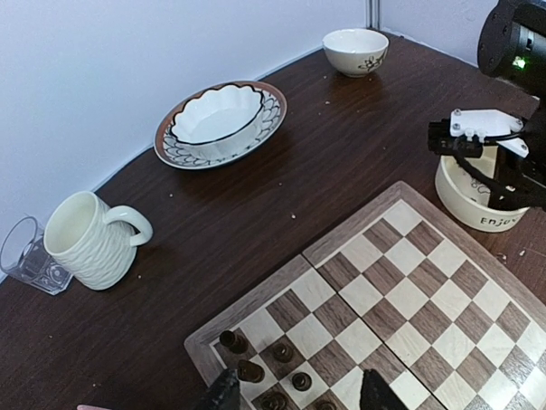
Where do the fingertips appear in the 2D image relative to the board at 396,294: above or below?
below
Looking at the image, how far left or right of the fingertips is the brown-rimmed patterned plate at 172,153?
187 millimeters left
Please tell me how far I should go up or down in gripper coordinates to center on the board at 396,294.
76 millimeters down
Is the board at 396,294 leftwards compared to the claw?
no
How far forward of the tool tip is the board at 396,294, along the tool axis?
148 millimeters
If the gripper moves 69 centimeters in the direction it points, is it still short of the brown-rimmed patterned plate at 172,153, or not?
no
